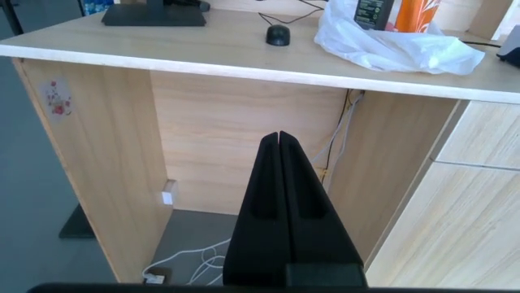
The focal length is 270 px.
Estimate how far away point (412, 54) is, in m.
0.443
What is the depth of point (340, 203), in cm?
102.4
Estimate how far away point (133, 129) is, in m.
0.896
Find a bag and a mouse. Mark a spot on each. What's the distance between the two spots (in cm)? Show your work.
Bag: pixel (383, 51), depth ≈ 46.1 cm
Mouse: pixel (279, 32), depth ≈ 56.5 cm
Gap across the image ≈ 19.3 cm
Depth gap = 56.5 - 46.1 = 10.4 cm
Straight-line distance = √(gap across the image² + depth gap²) = √(19.3² + 10.4²) = 21.9 cm
